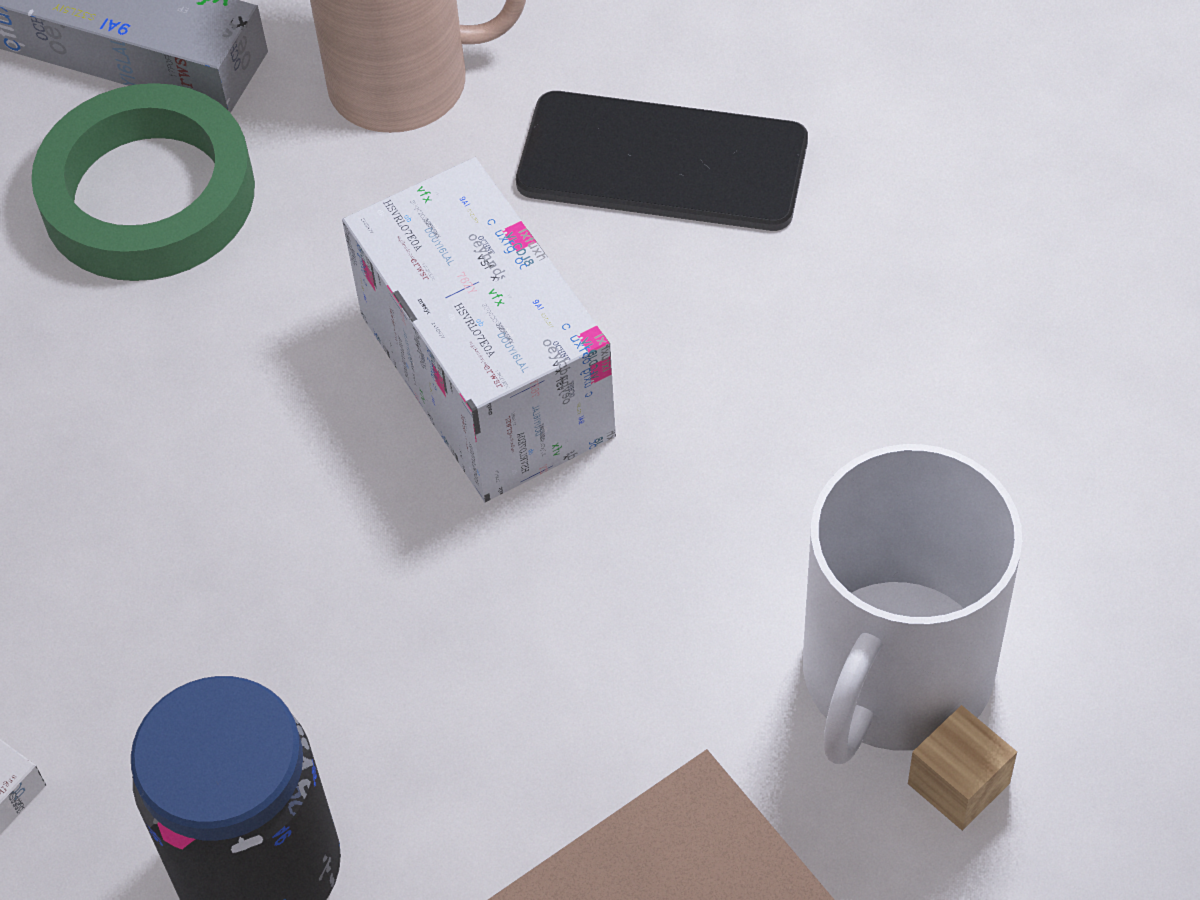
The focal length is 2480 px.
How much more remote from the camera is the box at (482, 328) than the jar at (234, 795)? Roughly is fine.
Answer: 16cm
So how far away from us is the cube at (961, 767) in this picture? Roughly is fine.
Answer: 104cm
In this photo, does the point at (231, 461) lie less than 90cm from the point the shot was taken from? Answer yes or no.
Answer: no
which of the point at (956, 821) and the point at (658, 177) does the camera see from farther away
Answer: the point at (658, 177)
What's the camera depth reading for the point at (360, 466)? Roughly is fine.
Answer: 117cm
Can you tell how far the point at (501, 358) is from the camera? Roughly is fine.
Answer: 110cm
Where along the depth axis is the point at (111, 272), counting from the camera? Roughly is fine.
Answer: 123cm
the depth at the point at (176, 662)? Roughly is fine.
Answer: 112cm
